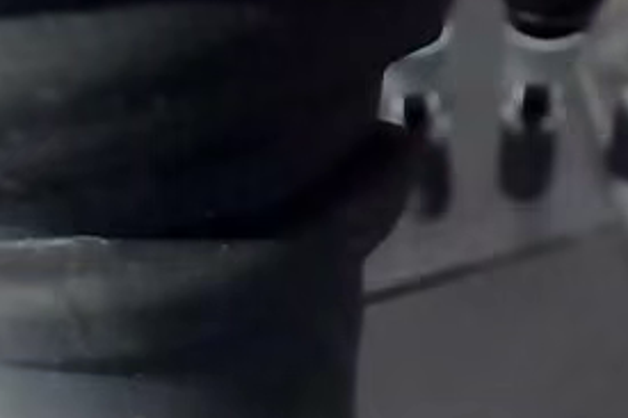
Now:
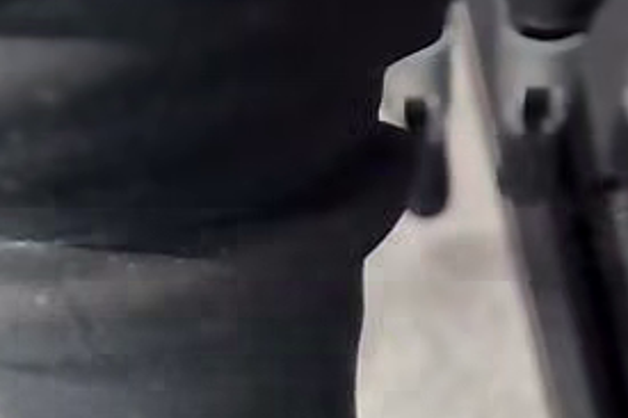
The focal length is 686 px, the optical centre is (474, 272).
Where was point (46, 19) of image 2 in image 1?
on the gripper
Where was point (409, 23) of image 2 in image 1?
on the gripper
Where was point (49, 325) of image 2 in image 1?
on the gripper
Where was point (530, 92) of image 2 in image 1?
on the gripper
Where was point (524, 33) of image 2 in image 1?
on the gripper
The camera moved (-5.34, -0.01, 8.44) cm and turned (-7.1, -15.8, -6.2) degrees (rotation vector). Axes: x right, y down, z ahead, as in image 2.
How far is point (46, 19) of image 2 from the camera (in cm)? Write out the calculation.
In image 1: it moves with the camera, so can't triangulate
Depth ≈ 4.2 cm
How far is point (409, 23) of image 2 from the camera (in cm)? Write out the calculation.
In image 1: it moves with the camera, so can't triangulate
Depth ≈ 6.5 cm
